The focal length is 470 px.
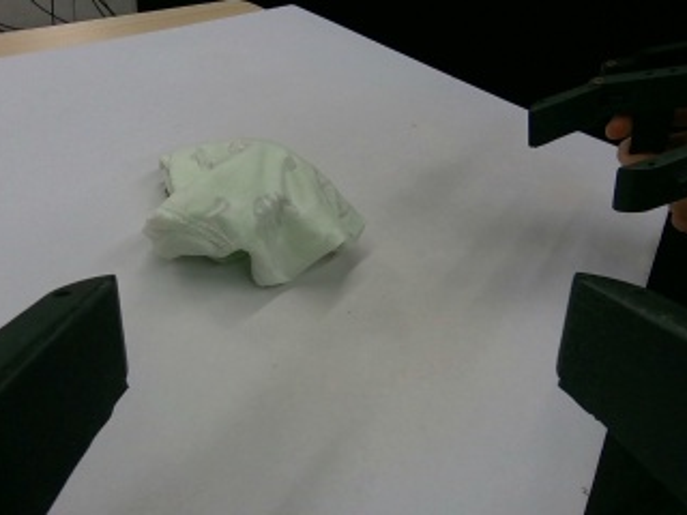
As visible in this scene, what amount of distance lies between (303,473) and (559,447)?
0.126 meters

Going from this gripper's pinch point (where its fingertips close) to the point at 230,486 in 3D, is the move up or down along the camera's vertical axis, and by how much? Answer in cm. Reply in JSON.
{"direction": "down", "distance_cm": 8.4}

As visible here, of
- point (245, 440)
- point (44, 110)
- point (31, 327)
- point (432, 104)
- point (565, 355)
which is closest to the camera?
point (31, 327)

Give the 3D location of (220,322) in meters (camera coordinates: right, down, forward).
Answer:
(-0.064, 0.034, 0.238)

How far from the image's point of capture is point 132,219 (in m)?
0.276

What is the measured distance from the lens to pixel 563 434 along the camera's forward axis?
0.237 meters

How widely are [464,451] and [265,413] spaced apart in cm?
9.3

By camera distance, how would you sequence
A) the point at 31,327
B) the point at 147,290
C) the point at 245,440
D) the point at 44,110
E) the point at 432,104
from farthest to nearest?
the point at 432,104
the point at 44,110
the point at 147,290
the point at 245,440
the point at 31,327

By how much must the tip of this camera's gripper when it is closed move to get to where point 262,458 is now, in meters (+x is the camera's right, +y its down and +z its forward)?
(-0.034, 0.078, 0.081)

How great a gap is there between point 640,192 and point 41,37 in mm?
550

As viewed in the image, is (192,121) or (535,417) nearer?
(535,417)

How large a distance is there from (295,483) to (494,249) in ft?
0.700

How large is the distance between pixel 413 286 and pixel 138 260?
0.162m

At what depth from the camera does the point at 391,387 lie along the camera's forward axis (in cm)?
23.4

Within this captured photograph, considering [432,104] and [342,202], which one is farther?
[432,104]

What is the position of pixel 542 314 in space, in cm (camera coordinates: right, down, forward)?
(12.1, 3.5, 29.7)

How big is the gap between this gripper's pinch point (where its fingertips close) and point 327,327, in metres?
0.141

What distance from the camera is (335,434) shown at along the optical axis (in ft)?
0.688

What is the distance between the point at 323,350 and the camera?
9.47 inches

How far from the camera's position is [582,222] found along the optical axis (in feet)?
1.261

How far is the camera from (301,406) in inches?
8.47

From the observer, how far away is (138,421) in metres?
0.192

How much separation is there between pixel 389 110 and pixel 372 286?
237mm

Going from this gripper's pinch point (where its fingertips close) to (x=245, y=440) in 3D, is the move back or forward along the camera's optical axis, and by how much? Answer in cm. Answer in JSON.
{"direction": "forward", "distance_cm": 8.4}

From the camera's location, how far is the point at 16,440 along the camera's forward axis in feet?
0.198

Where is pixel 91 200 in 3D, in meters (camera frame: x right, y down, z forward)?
(-0.159, -0.036, 0.280)

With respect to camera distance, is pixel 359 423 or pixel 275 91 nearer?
pixel 359 423
